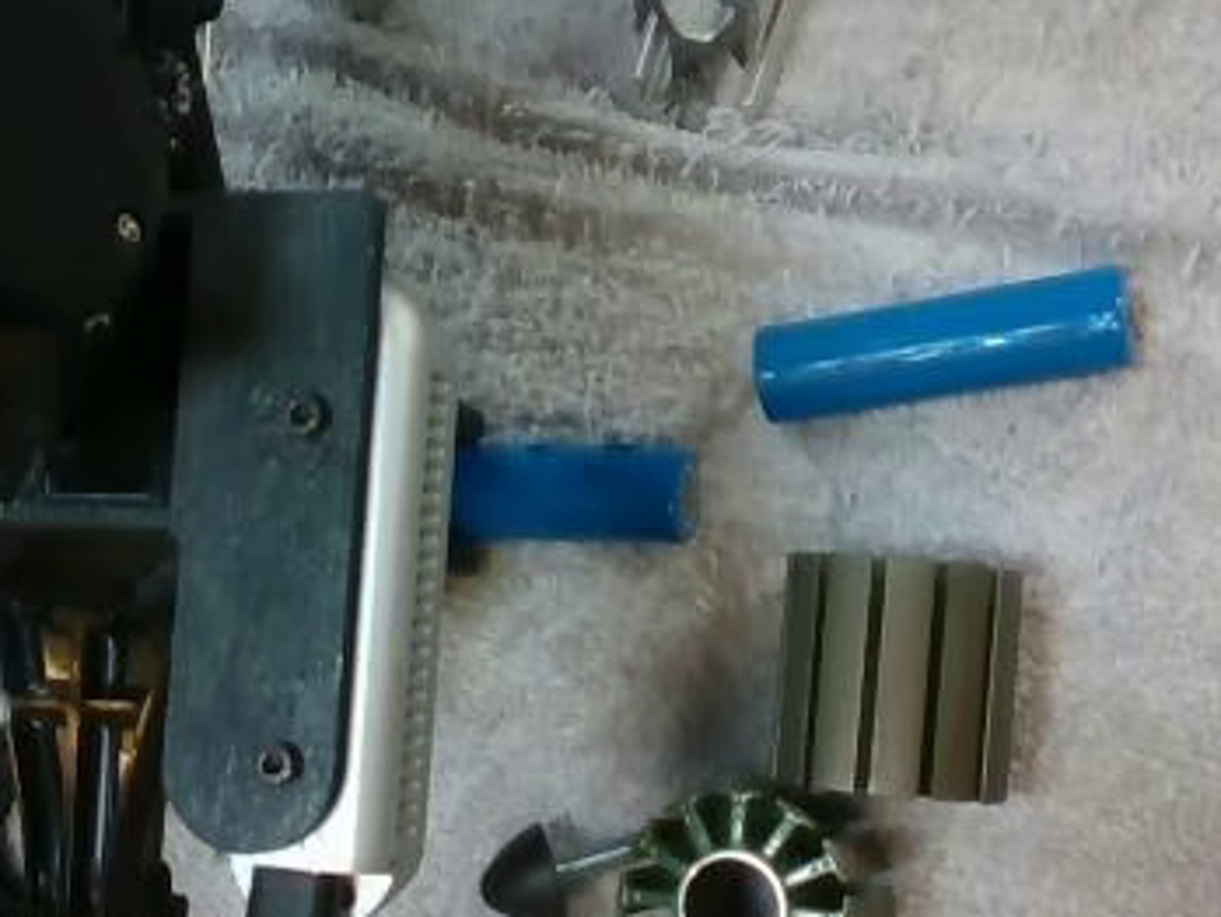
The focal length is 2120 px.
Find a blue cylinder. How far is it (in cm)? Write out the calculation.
Position in the image: (1058, 327)
Opposite edges: (755, 381), (1131, 314)
Span in the image = sqrt((1131 - 755)**2 + (381 - 314)**2) = 382 px
Real span ~ 6.5 cm
Distance from the camera = focal length * real span / span in the image = 2120 * 6.5 / 382 = 36.1 cm
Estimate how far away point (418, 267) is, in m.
0.43
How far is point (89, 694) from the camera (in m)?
0.31
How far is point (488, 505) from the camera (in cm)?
39.6
